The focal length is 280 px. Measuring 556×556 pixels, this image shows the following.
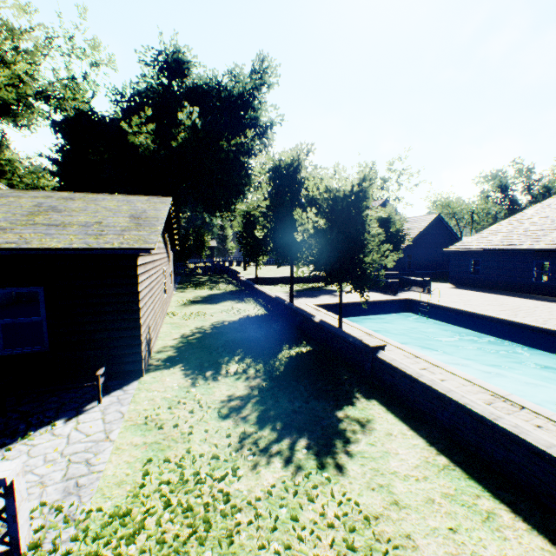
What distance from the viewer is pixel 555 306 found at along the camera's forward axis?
16688mm

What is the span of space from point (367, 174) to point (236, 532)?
1032 cm

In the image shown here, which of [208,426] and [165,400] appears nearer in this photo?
[208,426]

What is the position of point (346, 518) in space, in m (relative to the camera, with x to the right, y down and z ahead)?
(0.86, 3.04, 3.52)

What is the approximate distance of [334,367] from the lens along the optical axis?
818 centimetres

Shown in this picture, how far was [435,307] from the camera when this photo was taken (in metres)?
17.5

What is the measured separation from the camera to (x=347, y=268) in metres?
10.2

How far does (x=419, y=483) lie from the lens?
4109mm

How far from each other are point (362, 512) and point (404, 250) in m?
34.2

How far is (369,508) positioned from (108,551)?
3.22 m

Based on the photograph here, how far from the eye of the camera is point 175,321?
532 inches

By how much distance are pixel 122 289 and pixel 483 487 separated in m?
8.16

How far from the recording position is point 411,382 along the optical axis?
5.99 metres

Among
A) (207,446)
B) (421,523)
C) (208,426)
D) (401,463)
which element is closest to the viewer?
(421,523)

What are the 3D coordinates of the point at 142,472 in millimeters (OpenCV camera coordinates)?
(-2121, 3028, 4336)

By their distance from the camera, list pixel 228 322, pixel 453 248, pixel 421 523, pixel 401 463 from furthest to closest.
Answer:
pixel 453 248
pixel 228 322
pixel 401 463
pixel 421 523

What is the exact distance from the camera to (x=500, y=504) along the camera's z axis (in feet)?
12.4

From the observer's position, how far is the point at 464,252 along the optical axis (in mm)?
26062

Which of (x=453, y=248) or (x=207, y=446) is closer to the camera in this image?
(x=207, y=446)

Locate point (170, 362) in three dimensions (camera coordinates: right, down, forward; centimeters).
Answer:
(-329, 260, 853)

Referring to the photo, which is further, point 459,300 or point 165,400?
point 459,300

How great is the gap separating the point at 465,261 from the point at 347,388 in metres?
25.1

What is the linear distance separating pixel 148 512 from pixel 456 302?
1946 cm
